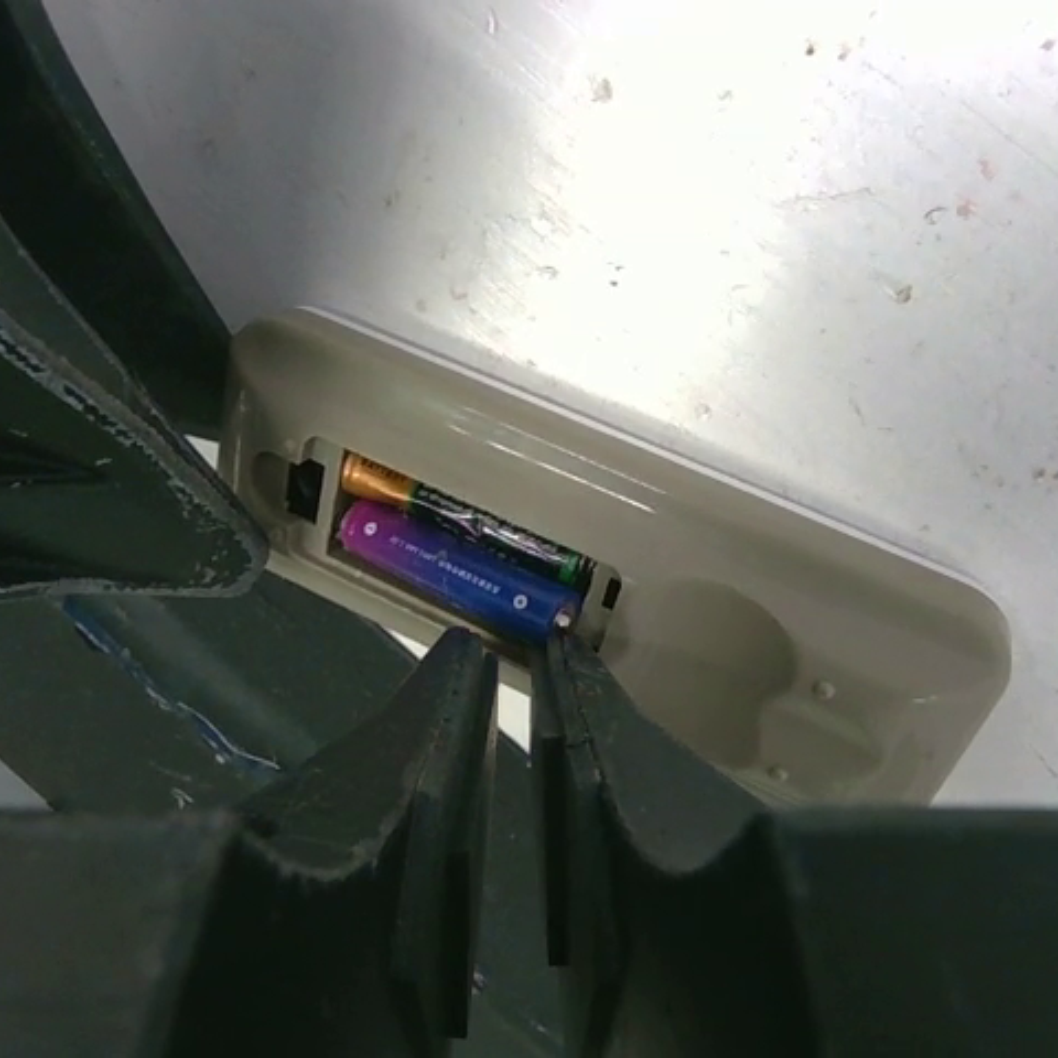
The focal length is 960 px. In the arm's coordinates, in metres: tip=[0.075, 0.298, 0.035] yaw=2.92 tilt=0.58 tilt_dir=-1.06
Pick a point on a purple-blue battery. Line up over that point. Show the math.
Purple-blue battery: at (519, 605)
Where the gripper would land: (511, 642)
Gap right in the picture ~ 0.002 m
Gap up in the picture ~ 0.007 m
Picture right, in the arm's axes = (cos(yaw), sin(yaw)) = (cos(2.92), sin(2.92)) = (-0.976, 0.220)
Picture up, in the arm's axes = (-sin(yaw), cos(yaw)) = (-0.220, -0.976)
Move = gap right * picture right + gap up * picture up = 0.002 * (-0.976, 0.220) + 0.007 * (-0.220, -0.976) = (-0.003, -0.006) m
Target = tip + move = (0.075, 0.298) + (-0.003, -0.006) = (0.072, 0.292) m
Distance to move = sqrt((-0.003)**2 + (-0.006)**2) = 0.007 m
Lined up already (within 0.02 m)? 0.007 < 0.02, so yes
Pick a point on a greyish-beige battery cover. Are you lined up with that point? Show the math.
Greyish-beige battery cover: at (799, 644)
Where the gripper would land: (511, 642)
Gap right in the picture ~ 0.043 m
Gap up in the picture ~ 0.007 m
Picture right, in the arm's axes = (cos(yaw), sin(yaw)) = (cos(2.92), sin(2.92)) = (-0.976, 0.220)
Picture up, in the arm's axes = (-sin(yaw), cos(yaw)) = (-0.220, -0.976)
Move = gap right * picture right + gap up * picture up = 0.043 * (-0.976, 0.220) + 0.007 * (-0.220, -0.976) = (-0.044, 0.003) m
Target = tip + move = (0.075, 0.298) + (-0.044, 0.003) = (0.031, 0.301) m
Distance to move = sqrt((-0.044)**2 + 0.003**2) = 0.044 m
Lined up (within 0.02 m)? 0.044 >= 0.02, so no
